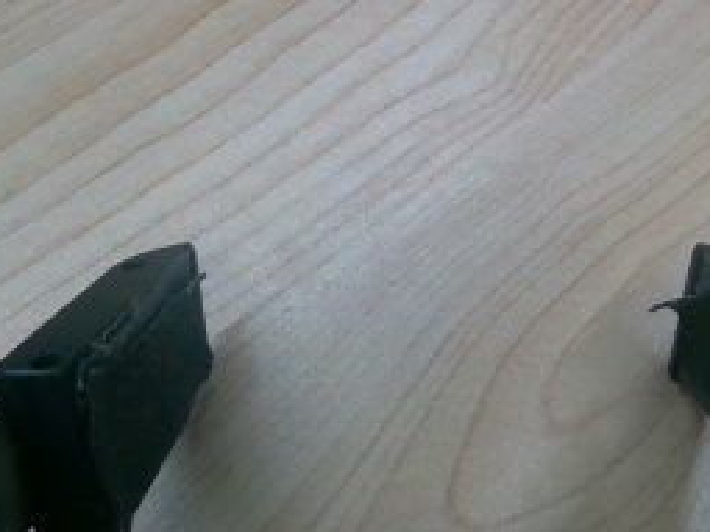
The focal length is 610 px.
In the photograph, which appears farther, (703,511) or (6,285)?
(6,285)

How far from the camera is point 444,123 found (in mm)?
126

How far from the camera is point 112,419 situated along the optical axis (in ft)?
0.209

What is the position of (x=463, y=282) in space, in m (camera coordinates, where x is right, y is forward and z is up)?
(0.020, 0.109, -0.003)

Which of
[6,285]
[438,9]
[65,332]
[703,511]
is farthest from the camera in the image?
[438,9]

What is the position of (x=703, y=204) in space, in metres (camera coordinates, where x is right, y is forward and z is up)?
(0.068, 0.114, 0.012)

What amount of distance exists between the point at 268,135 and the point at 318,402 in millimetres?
57

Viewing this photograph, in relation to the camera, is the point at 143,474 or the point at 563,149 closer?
the point at 143,474

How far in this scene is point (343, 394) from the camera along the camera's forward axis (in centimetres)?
10.1

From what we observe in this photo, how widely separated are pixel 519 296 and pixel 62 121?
10.0 cm

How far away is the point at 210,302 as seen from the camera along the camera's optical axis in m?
0.110

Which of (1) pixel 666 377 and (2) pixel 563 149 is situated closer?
(1) pixel 666 377

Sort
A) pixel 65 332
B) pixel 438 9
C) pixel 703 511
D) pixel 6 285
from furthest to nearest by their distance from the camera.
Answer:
pixel 438 9
pixel 6 285
pixel 703 511
pixel 65 332

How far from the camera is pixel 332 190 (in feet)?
0.392

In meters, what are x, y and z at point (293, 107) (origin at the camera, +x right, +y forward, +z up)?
(-0.013, 0.130, 0.033)

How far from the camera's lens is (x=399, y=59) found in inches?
5.30

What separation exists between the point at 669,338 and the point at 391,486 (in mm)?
55

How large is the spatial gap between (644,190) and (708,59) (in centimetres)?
4.1

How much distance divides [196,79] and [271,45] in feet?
0.060

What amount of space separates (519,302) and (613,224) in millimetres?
26

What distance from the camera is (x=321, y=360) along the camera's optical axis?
10.4 centimetres

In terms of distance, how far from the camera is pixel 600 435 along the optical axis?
9.5 centimetres

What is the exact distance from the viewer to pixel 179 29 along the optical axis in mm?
142
